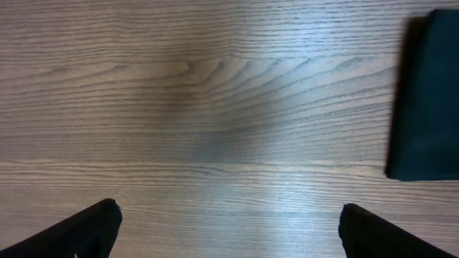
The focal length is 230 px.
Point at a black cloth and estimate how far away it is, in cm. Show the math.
Position in the image: (424, 142)
Edges: (422, 33), (422, 180)
Span in pixels = 180 - 33 = 147 px
Physical span ≈ 16.7 cm
Distance from the camera = focal length · physical span / span in pixels = 230 · 16.7 / 147 = 26.1 cm
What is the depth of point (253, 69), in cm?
25.6
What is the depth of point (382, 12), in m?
0.229
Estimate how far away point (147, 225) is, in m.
0.330
